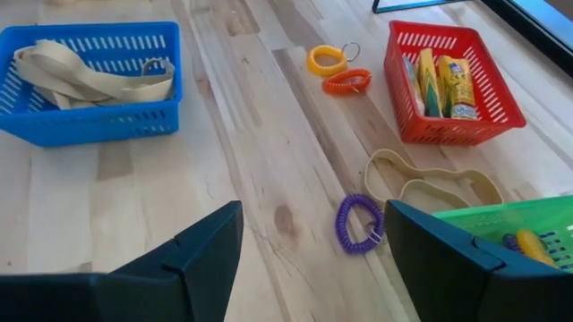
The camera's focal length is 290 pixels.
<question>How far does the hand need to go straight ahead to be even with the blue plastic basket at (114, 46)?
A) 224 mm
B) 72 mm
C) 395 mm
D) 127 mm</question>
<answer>A</answer>
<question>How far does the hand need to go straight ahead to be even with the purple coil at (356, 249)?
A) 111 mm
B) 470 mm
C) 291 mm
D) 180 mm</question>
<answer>A</answer>
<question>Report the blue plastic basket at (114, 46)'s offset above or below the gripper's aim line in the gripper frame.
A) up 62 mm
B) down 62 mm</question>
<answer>A</answer>
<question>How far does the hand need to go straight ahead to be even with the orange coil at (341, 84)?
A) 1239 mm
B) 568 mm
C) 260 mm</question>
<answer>C</answer>
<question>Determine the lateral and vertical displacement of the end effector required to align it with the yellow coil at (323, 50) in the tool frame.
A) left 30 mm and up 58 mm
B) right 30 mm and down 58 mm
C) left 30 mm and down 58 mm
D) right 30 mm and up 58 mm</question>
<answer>D</answer>
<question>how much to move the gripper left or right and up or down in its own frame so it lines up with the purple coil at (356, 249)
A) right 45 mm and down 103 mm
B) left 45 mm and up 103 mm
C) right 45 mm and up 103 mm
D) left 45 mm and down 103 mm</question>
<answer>A</answer>
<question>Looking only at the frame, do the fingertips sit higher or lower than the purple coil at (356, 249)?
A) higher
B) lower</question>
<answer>A</answer>
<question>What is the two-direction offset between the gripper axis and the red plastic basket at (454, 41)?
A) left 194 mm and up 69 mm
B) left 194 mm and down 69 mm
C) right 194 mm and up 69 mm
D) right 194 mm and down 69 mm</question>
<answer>C</answer>
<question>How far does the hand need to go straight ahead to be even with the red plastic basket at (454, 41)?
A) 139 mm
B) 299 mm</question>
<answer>B</answer>
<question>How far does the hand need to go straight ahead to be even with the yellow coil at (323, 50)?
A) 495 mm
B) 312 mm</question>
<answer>B</answer>
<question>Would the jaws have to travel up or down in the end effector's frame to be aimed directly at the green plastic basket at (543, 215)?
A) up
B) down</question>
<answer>B</answer>
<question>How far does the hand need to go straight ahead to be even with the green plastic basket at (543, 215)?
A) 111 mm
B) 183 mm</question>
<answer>A</answer>
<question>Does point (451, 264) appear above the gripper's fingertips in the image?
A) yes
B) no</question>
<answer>B</answer>
